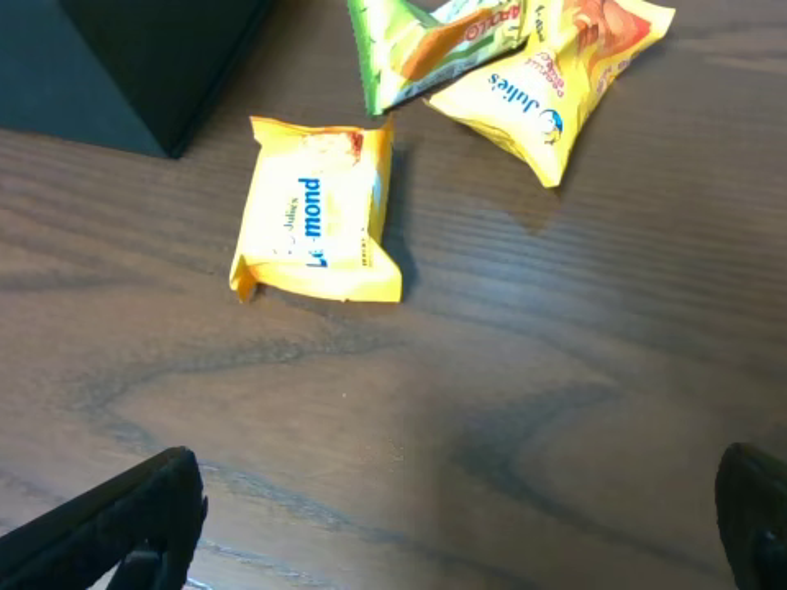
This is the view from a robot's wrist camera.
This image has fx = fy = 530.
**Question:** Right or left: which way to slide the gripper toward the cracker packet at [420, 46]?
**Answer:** Left

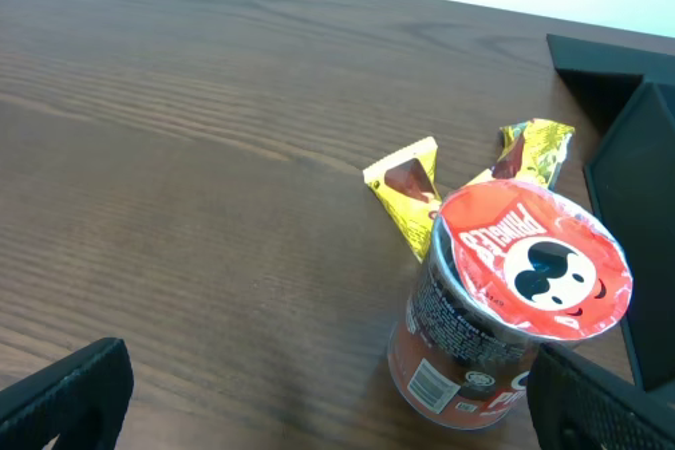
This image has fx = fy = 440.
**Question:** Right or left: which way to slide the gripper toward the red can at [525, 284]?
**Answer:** Right

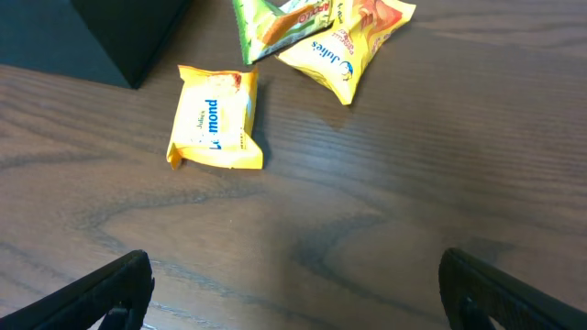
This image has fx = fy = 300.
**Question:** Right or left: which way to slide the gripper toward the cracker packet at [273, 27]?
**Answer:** Left

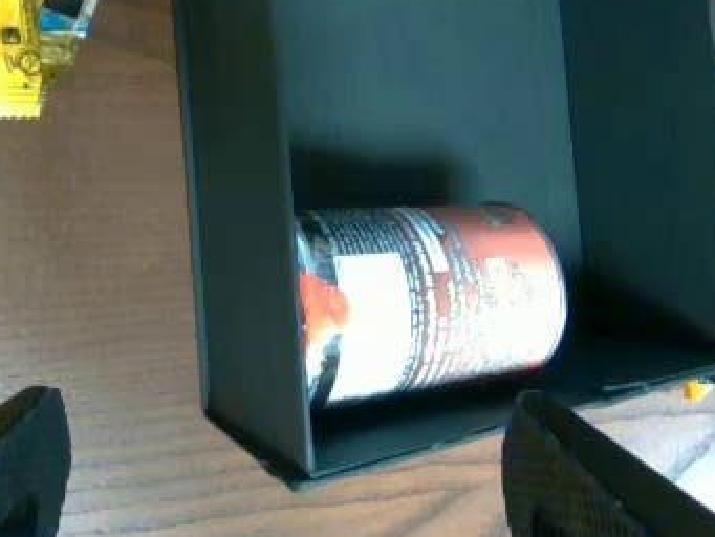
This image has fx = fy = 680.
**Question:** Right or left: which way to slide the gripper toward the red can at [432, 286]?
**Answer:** Right

